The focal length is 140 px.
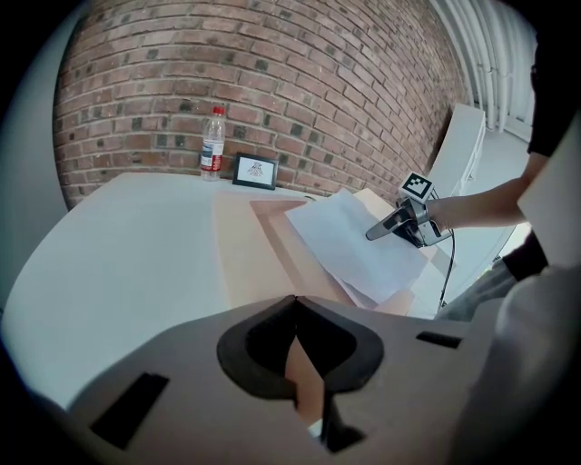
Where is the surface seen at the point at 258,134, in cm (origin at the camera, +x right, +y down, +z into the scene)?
(-12.3, -33.0, 40.4)

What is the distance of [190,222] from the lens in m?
0.238

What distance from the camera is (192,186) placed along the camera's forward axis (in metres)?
0.339

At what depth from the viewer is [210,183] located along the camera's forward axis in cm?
38.9

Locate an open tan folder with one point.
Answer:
(241, 245)

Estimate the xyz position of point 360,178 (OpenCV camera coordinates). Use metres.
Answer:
(0.366, -0.290, 0.683)

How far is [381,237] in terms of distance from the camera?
11.24 inches

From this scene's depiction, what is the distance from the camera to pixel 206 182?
15.17 inches

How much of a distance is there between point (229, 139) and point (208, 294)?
461mm

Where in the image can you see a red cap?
[218,111]

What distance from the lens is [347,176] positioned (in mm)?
644

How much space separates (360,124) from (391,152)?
0.307 meters

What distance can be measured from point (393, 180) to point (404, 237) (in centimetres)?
76.0

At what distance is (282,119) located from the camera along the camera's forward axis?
1.300 feet

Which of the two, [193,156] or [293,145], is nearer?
[193,156]

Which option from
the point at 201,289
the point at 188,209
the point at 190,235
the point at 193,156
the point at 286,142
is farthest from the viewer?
the point at 286,142

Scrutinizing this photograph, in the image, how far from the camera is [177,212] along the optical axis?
9.56 inches

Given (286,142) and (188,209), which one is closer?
(188,209)

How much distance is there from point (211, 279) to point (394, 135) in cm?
98.7
